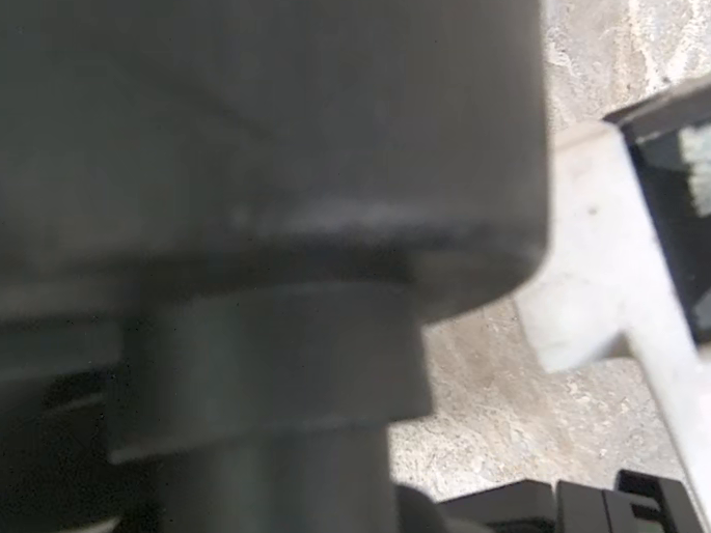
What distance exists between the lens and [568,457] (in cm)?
29.9

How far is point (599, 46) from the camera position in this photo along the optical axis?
0.34 meters

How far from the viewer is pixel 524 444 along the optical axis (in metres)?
0.29

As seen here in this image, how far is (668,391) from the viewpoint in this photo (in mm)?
99

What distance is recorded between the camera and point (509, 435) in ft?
0.96

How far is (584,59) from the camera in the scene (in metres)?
0.33
